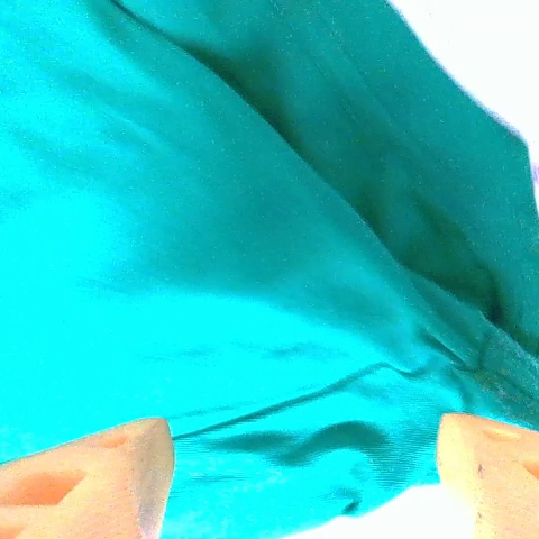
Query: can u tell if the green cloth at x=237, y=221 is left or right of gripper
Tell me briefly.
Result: Going by the photo, left.
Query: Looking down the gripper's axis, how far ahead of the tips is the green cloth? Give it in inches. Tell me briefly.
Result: I'd say 1.9 in.
